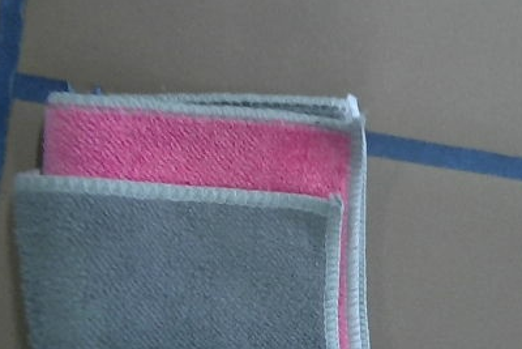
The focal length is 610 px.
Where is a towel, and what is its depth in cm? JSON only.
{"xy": [187, 298], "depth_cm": 23.2}
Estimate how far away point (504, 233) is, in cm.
27.0
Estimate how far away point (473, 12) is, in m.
0.263
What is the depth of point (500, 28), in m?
0.265
